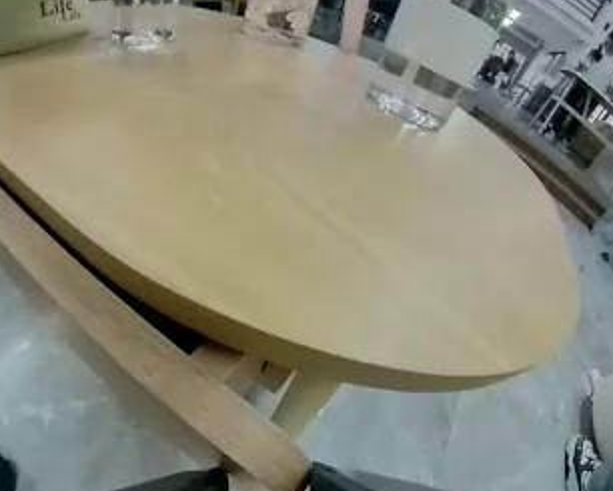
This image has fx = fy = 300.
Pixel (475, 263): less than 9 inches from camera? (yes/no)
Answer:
Yes.
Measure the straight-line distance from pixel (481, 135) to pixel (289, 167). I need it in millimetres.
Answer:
307 millimetres.
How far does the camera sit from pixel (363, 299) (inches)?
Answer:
3.8 inches.
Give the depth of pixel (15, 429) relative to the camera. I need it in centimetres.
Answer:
29.5 centimetres.
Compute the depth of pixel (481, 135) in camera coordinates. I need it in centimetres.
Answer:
34.0 centimetres.
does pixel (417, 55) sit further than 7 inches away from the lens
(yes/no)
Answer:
Yes.
